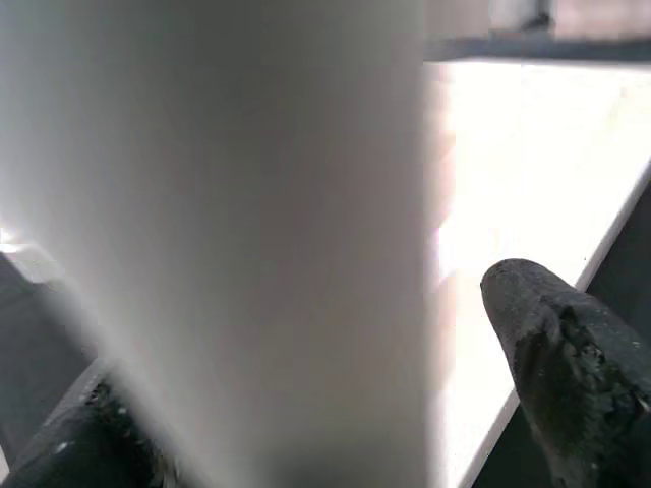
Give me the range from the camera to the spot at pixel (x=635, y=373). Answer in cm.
Approximately 5.8 cm

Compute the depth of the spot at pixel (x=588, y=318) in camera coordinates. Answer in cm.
Approximately 7.0 cm

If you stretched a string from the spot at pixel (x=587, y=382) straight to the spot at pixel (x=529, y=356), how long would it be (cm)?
Approximately 1.3 cm

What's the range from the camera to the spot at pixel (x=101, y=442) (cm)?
Approximately 6.4 cm

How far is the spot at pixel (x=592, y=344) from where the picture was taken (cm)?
Approximately 6.4 cm

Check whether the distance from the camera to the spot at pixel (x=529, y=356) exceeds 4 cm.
Yes

